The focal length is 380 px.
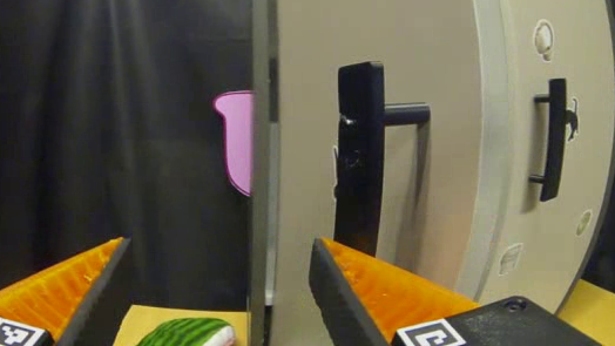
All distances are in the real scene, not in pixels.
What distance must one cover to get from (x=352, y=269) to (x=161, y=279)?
39.53 inches

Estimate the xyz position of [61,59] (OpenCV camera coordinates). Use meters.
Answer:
(-0.509, -0.247, 0.622)

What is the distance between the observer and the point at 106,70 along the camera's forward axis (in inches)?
30.67

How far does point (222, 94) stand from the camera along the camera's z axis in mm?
851

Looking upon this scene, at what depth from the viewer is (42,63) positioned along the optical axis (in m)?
0.55

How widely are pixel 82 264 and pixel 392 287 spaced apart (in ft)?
0.35

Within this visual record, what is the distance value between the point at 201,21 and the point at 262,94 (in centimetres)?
58.8

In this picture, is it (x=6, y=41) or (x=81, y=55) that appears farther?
(x=81, y=55)

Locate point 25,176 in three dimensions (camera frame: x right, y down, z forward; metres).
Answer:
(-0.483, 0.040, 0.528)

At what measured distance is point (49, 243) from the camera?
62.6cm

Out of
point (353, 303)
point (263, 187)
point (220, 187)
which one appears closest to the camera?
point (353, 303)

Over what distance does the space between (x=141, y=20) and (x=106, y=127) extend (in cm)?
31.9

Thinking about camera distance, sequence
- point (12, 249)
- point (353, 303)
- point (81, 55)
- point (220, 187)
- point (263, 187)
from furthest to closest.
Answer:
point (220, 187), point (81, 55), point (12, 249), point (263, 187), point (353, 303)

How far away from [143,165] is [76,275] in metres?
0.84

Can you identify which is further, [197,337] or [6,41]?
[197,337]

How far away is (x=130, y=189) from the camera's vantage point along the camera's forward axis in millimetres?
896

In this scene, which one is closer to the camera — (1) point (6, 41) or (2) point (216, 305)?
(1) point (6, 41)

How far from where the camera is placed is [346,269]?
0.14 metres

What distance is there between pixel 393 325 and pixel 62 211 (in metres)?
0.79

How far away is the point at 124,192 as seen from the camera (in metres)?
0.90

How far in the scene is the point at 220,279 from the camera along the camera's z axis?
1.02 m

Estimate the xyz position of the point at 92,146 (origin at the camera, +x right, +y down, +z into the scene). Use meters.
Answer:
(-0.507, -0.051, 0.788)

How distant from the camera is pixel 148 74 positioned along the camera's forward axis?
2.661ft
